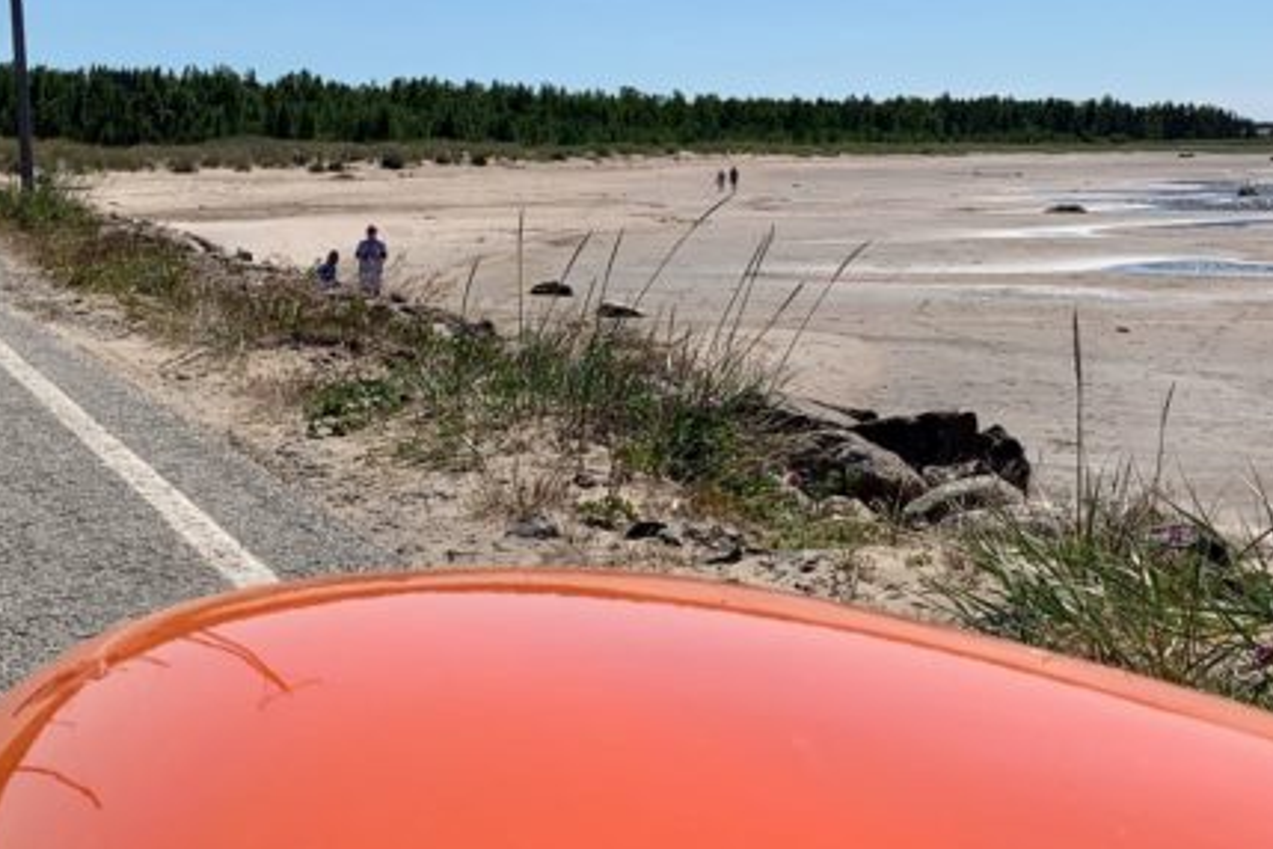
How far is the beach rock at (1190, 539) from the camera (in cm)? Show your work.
Edges: (1149, 528), (1233, 556)
Actual size ≈ 23.9 cm
Size in the image = √((1233 - 1149)² + (556 - 528)²) = 89 px
Focal length ≈ 1860 px
Distance = focal length · actual size / size in the image = 1860 · 23.9 / 89 = 499.5 cm
